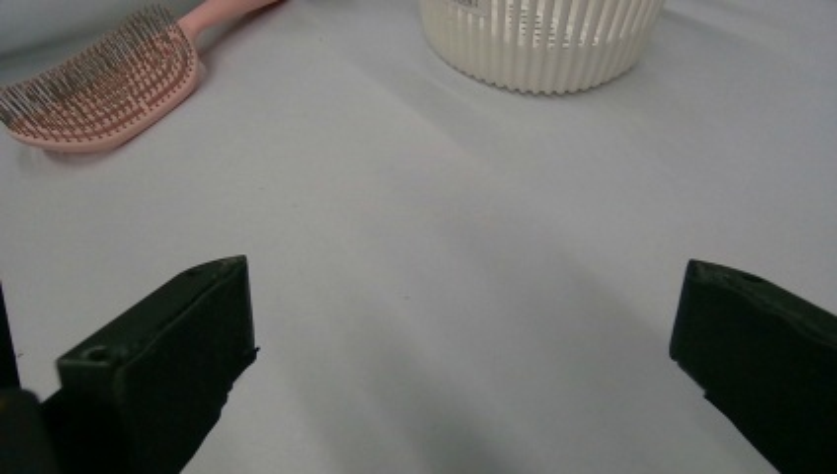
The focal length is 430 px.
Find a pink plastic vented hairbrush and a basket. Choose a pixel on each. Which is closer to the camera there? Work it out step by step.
Pink plastic vented hairbrush: at (81, 107), depth ≈ 26.8 cm
Basket: at (541, 46), depth ≈ 22.4 cm
Compare the depths: 22.4 < 26.8
Closer to the camera: basket
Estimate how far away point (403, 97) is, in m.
0.26
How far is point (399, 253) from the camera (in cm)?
19.4
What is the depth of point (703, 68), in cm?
25.5
